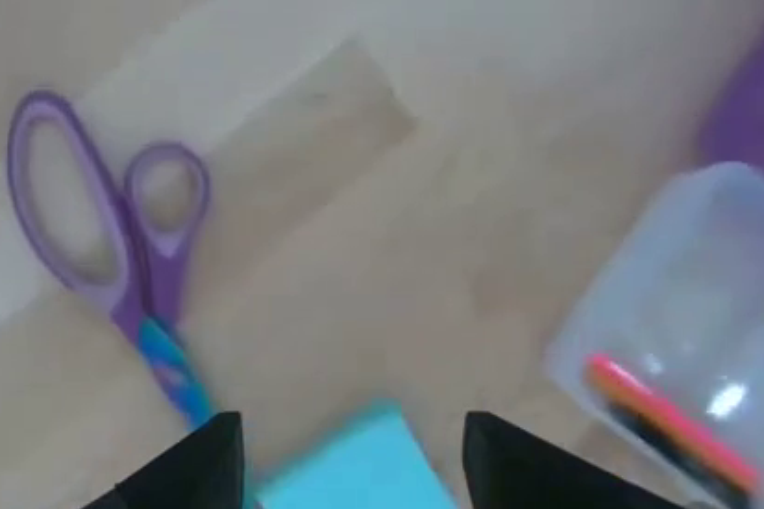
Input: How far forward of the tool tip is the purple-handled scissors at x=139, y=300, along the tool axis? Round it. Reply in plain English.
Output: Ignoring sideways offset, the purple-handled scissors at x=139, y=300 is ahead of the fingertips along the approach axis by 5in.
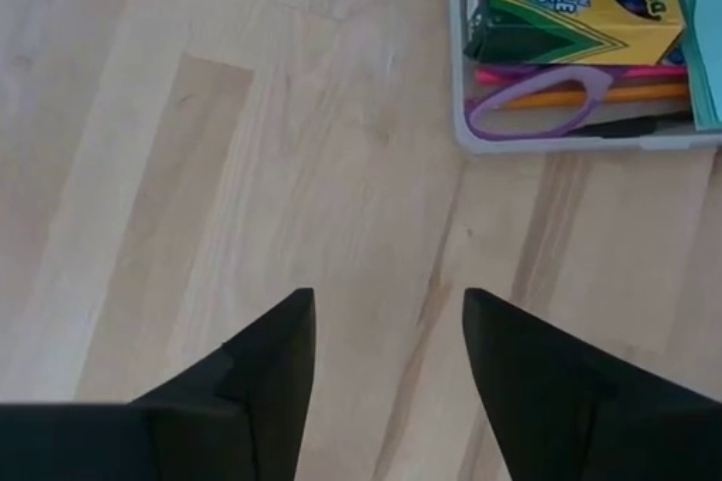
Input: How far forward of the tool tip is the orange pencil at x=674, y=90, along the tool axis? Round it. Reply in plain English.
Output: Ignoring sideways offset, the orange pencil at x=674, y=90 is ahead of the fingertips along the approach axis by 7in.
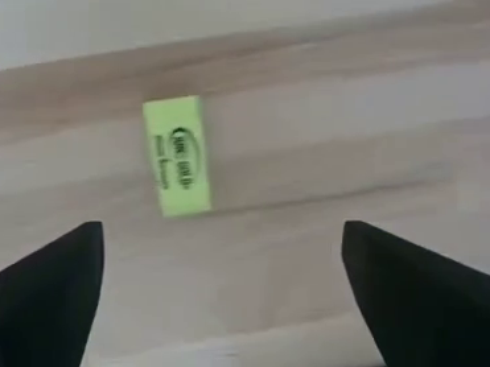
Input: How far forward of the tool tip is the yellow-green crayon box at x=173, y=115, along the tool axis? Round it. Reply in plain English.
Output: Ignoring sideways offset, the yellow-green crayon box at x=173, y=115 is ahead of the fingertips along the approach axis by 2in.
